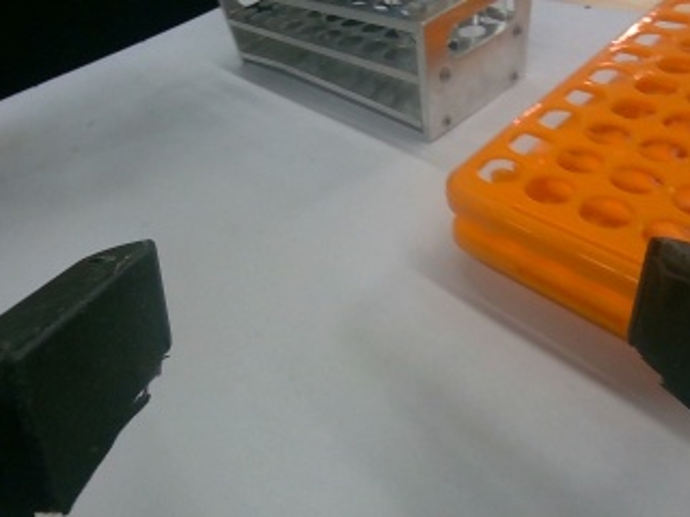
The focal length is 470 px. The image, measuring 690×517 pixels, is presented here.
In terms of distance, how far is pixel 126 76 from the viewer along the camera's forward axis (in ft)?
1.557

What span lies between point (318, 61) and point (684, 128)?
0.250 metres

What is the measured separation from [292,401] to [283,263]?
3.14 inches

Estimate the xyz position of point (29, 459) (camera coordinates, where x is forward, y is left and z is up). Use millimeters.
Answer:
(59, 39, -25)

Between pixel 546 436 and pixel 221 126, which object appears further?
pixel 221 126

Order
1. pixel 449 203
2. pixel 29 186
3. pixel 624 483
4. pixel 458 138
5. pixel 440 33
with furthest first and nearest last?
pixel 29 186 > pixel 458 138 > pixel 440 33 > pixel 449 203 > pixel 624 483

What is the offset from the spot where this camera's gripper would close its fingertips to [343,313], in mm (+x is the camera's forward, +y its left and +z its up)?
(104, 14, -19)

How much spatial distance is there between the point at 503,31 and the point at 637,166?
0.160 m

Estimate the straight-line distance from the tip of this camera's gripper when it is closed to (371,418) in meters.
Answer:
0.086

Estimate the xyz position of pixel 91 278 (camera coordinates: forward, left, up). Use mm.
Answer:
(73, 39, -3)

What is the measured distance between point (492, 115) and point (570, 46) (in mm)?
109

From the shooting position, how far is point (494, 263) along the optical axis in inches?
7.94

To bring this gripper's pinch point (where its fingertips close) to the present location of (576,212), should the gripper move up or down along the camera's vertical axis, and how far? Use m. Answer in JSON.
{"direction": "up", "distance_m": 0.023}

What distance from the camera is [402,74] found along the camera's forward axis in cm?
28.0

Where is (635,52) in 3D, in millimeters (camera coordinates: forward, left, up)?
(233, -149, 106)

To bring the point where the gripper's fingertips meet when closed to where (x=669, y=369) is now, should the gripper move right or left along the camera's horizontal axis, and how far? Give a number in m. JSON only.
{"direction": "right", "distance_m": 0.042}

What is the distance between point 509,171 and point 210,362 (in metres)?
0.154

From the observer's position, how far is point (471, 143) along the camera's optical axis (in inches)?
11.37

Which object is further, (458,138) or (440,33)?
(458,138)

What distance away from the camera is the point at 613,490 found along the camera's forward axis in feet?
0.475

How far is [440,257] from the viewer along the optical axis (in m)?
0.228

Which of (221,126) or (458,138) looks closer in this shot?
(458,138)

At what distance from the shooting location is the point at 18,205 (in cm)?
34.3

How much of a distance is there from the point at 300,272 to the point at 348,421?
0.085 m

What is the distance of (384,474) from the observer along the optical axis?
0.163 meters

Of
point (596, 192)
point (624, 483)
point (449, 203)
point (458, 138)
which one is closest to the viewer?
point (624, 483)

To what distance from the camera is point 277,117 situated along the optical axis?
358mm
